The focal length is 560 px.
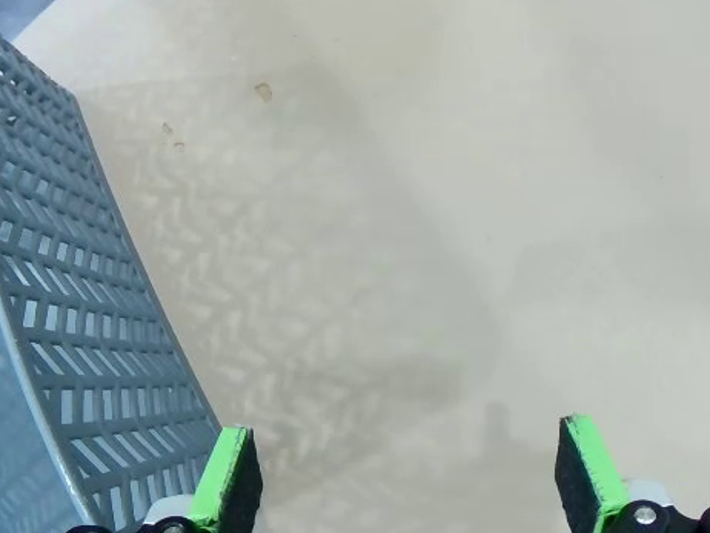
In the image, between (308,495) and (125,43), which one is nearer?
(308,495)

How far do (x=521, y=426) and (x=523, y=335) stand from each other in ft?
0.134

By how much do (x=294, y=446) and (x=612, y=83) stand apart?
23.6 cm

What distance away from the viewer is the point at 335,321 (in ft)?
0.844

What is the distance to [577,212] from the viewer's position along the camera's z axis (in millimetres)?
241

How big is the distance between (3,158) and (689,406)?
0.320 m

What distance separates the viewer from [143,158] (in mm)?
293

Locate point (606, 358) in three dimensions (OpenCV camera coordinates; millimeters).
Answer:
(112, 42, 229)

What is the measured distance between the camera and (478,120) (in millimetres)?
257

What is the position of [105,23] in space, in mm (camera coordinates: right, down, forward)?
(-168, -159, 319)

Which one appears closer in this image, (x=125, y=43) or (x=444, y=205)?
(x=444, y=205)

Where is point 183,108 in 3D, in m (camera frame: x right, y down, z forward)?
(-0.097, -0.088, 0.292)

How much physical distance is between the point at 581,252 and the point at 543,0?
137 millimetres

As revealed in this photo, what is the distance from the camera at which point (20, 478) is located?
0.280 metres

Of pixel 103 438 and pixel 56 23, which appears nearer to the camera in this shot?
pixel 103 438

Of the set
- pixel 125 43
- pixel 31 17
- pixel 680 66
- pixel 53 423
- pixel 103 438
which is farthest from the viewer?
pixel 31 17

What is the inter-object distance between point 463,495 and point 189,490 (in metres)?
0.119

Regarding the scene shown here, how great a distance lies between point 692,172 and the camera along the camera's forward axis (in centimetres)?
23.2

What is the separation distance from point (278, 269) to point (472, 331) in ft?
0.315

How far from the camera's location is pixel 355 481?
244 millimetres

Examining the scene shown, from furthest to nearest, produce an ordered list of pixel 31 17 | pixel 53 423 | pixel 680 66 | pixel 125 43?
pixel 31 17 → pixel 125 43 → pixel 680 66 → pixel 53 423

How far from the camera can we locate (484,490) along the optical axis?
0.760 ft

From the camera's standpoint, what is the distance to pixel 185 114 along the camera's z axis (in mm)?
292
